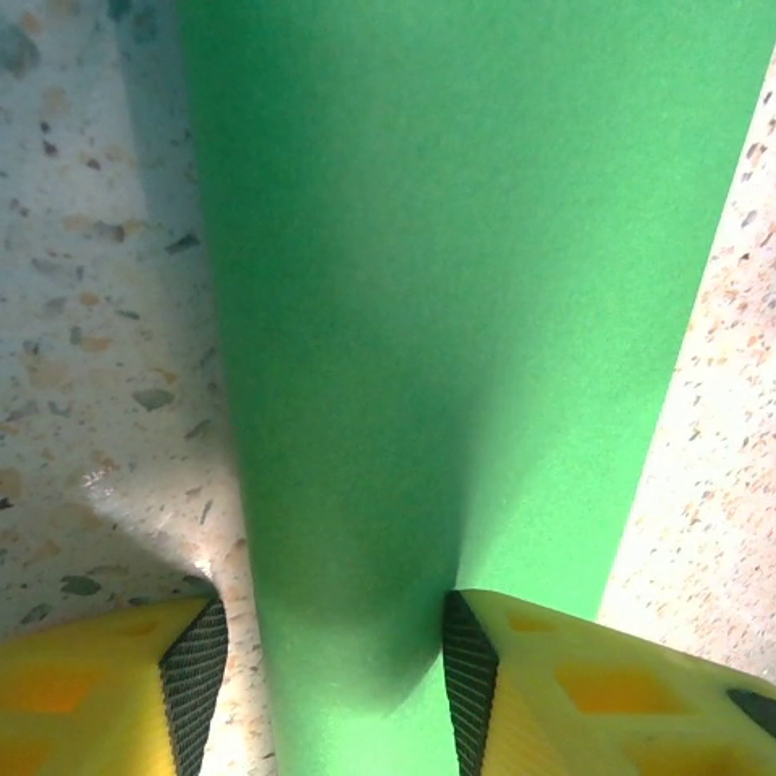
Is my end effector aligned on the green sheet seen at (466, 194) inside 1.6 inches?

No

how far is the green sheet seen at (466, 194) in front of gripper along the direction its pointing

Around 1 centimeter forward.

